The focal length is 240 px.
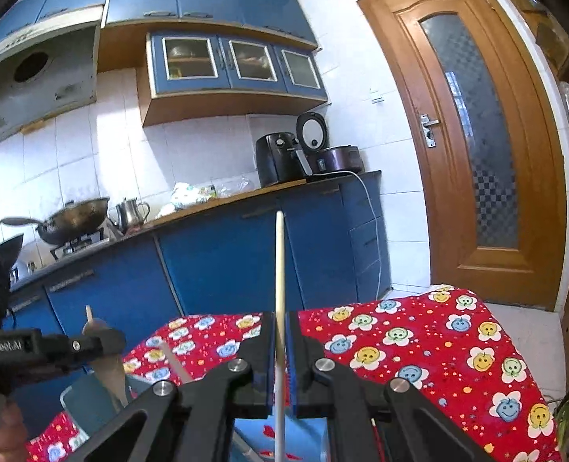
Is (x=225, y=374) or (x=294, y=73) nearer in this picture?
(x=225, y=374)

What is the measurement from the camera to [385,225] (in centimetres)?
142.5

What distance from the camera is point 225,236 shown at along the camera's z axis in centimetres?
76.2

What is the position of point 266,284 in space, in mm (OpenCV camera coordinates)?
(-65, 192, 857)

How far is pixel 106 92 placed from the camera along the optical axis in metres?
0.860

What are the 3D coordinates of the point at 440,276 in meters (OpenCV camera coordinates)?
(0.906, 0.236, 1.179)

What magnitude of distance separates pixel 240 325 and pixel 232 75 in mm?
1121

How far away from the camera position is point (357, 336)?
27.6cm

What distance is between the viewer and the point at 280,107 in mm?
1392

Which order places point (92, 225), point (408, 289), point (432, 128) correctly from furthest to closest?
point (408, 289), point (432, 128), point (92, 225)

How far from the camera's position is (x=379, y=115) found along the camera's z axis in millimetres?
1237

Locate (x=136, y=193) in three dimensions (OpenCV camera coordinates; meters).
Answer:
(-0.706, -0.198, 1.003)

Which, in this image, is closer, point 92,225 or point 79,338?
point 79,338

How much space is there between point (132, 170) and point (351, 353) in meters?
1.187

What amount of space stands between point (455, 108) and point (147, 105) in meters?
1.440

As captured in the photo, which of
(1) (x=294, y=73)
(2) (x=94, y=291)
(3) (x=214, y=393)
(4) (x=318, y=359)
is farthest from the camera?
(1) (x=294, y=73)

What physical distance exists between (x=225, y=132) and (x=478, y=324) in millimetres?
1413

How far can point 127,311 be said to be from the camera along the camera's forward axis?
552 mm

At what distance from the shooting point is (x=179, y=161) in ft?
3.755

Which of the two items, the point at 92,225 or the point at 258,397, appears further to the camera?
the point at 92,225

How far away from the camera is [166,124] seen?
42.86 inches

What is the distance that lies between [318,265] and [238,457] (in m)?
0.955

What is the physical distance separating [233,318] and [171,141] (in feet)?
3.510
